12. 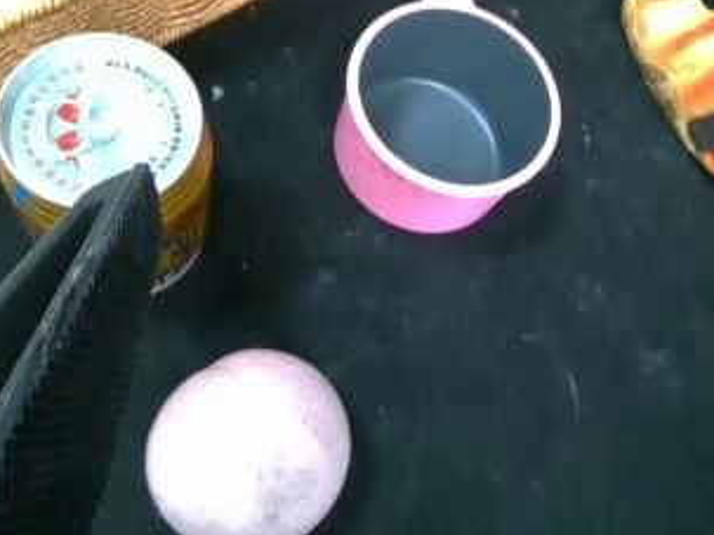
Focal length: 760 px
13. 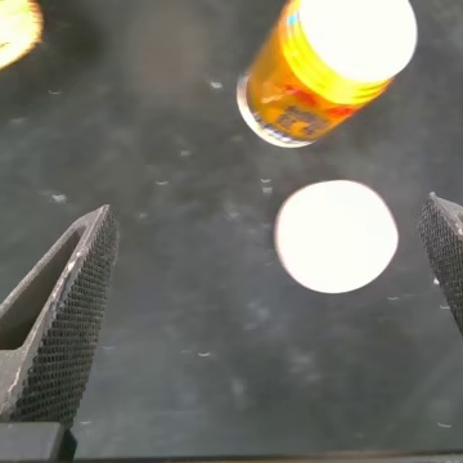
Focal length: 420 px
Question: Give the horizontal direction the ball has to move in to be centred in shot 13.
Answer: left

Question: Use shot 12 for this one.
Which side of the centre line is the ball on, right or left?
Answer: left

